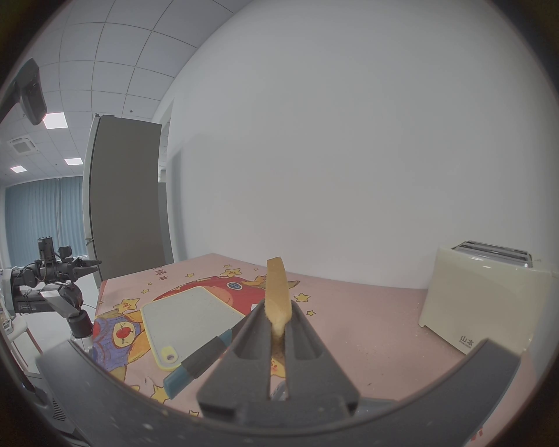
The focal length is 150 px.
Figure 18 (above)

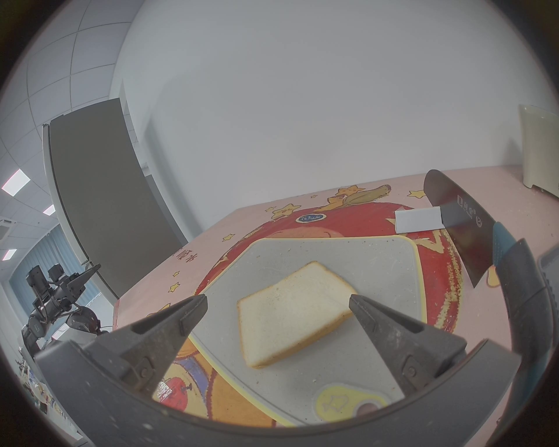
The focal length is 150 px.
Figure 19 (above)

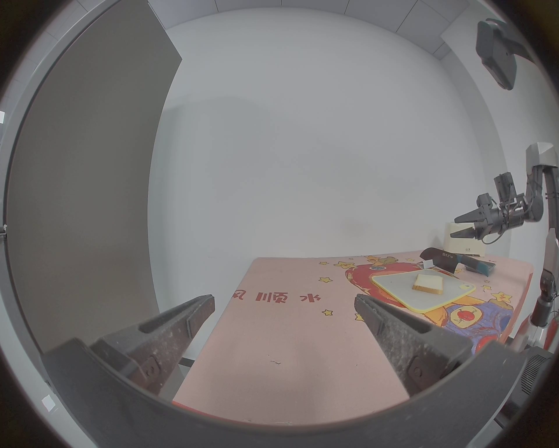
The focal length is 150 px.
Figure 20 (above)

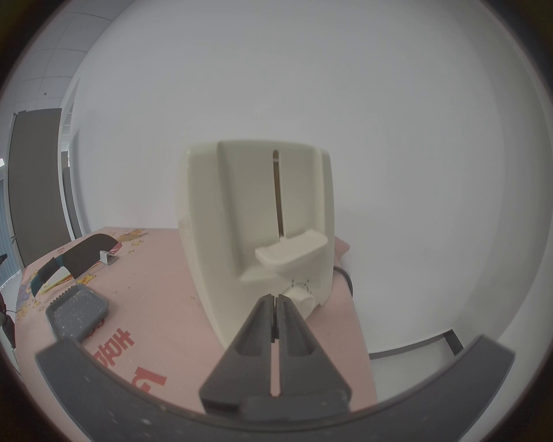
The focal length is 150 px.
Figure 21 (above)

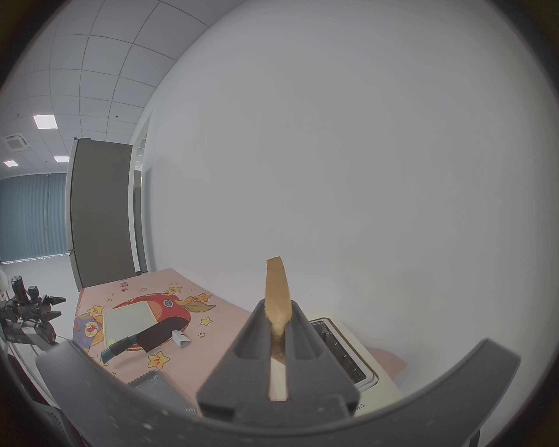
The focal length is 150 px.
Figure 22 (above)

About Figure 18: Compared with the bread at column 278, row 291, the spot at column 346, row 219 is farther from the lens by 33.3 centimeters.
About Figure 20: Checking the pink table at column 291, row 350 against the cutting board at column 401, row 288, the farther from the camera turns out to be the cutting board.
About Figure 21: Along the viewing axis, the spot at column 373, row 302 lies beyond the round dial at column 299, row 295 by 28.8 centimeters.
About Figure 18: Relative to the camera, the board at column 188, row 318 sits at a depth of 27.7 centimeters.
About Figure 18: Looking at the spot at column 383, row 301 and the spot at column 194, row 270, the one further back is the spot at column 194, row 270.
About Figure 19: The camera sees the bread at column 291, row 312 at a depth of 12.8 centimeters.
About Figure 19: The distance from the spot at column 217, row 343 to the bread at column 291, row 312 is 8.2 centimeters.
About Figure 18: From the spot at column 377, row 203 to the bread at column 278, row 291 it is 39.6 centimeters.
